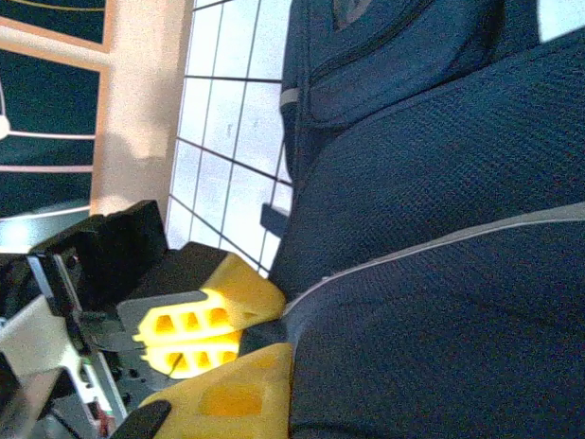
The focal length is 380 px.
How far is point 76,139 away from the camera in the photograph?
0.62 m

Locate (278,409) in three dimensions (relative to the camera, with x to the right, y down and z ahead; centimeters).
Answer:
(-0.2, 3.1, 6.1)

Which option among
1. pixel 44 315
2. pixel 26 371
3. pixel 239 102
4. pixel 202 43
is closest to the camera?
pixel 26 371

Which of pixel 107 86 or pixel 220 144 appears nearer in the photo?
pixel 220 144

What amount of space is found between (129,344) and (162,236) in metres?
0.07

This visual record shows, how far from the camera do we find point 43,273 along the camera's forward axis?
0.16 meters

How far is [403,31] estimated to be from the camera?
175 mm

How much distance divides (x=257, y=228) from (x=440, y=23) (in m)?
0.30

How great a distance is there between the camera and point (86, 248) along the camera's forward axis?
17.6 centimetres

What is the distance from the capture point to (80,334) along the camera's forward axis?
0.564ft

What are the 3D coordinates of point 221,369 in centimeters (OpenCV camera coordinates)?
(-1.4, 3.0, 7.5)

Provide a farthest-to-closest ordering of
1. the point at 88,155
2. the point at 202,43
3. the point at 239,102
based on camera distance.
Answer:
the point at 88,155 > the point at 202,43 > the point at 239,102

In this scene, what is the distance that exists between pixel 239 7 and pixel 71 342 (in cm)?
44.5

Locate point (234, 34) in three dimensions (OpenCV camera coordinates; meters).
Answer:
(-0.075, -0.238, 0.480)

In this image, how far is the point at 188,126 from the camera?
59.3 cm

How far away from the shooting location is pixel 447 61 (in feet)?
0.51

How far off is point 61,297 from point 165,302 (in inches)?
1.93

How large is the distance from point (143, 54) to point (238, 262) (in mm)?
591

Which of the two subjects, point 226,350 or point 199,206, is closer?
point 226,350

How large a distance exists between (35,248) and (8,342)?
4.4 cm

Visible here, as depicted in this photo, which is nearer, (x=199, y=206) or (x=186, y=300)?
(x=186, y=300)

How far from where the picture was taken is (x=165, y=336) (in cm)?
16.9

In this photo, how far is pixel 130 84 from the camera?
2.109ft
